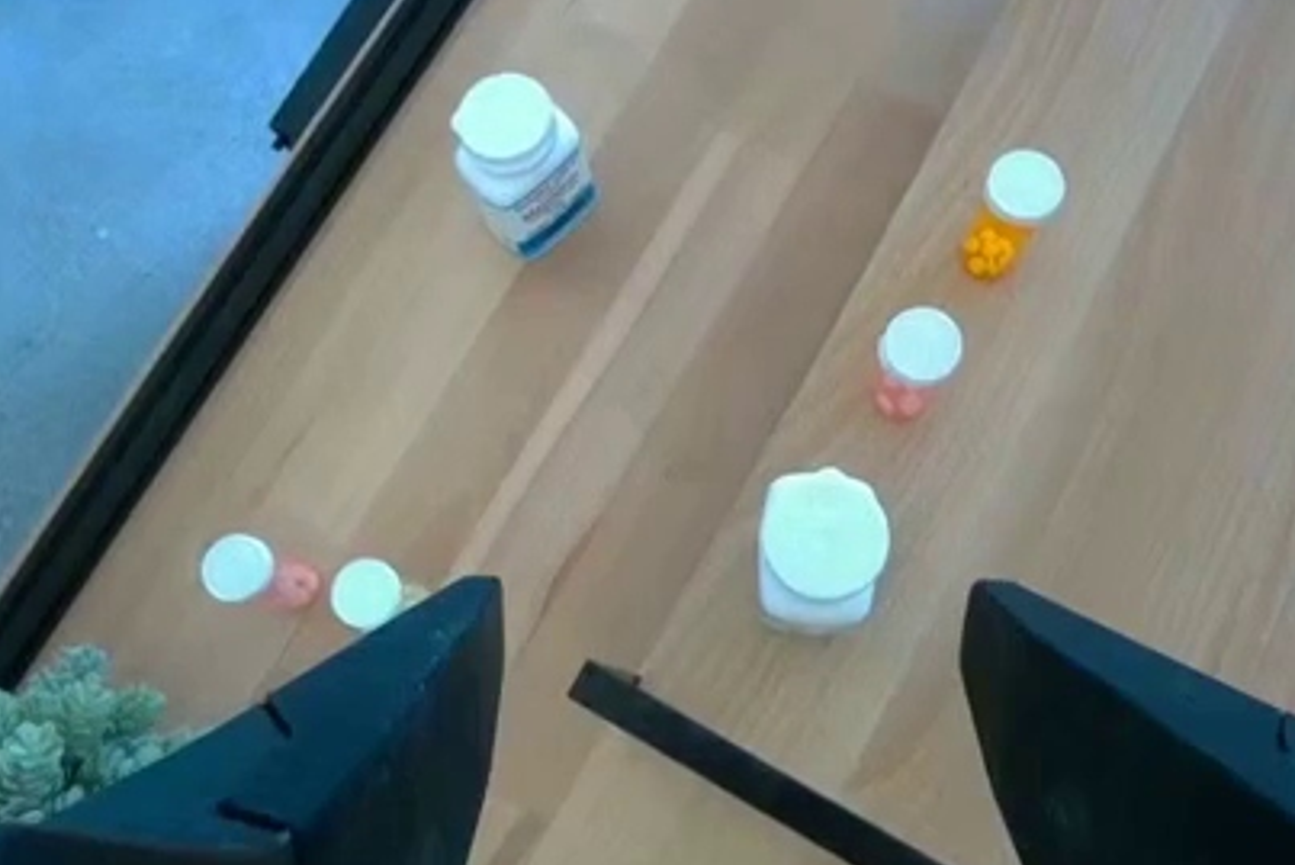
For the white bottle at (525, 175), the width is 0.050 metres.
